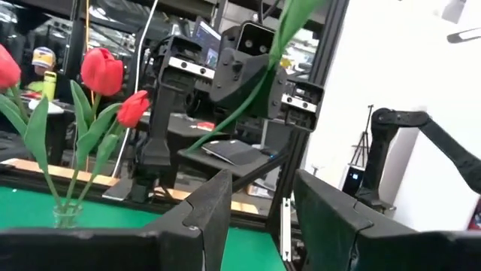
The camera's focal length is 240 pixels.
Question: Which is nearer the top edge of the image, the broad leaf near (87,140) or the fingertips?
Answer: The broad leaf near (87,140) is closer to the top edge than the fingertips.

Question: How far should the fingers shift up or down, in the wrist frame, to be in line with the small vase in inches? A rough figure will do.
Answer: Down by 6 inches.

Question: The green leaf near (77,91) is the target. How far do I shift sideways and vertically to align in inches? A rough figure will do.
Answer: Left by 7 inches, up by 1 inch.

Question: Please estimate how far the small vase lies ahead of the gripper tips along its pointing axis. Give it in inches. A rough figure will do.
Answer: 7 inches.

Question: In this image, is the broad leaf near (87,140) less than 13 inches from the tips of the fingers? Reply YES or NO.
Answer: YES.

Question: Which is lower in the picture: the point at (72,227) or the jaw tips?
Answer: The point at (72,227) is lower in the picture.

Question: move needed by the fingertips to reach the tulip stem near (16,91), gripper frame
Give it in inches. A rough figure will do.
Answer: Left by 10 inches, up by 1 inch, forward by 6 inches.

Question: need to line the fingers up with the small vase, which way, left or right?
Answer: Left.

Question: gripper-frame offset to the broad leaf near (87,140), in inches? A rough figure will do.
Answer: The hand-frame displacement from the fingertips to the broad leaf near (87,140) is 8 inches left, 2 inches down and 7 inches forward.

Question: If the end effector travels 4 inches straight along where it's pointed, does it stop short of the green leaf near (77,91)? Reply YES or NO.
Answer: YES.

